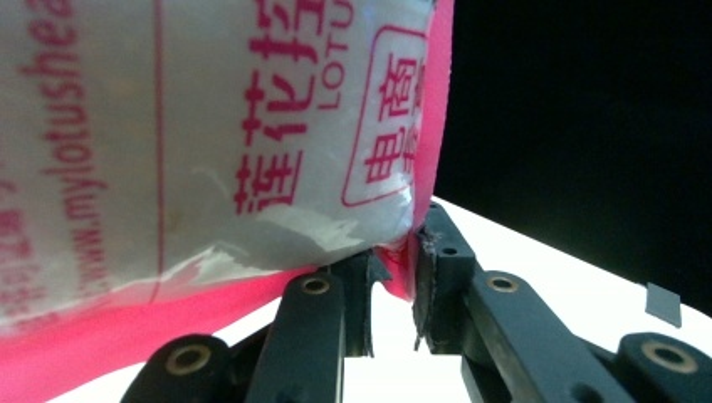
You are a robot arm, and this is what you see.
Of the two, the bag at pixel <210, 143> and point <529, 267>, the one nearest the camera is the bag at pixel <210, 143>.
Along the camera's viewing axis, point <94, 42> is 1.5 inches out.
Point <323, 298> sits 2.7 inches from the camera.
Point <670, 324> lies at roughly 8.7 inches from the camera.
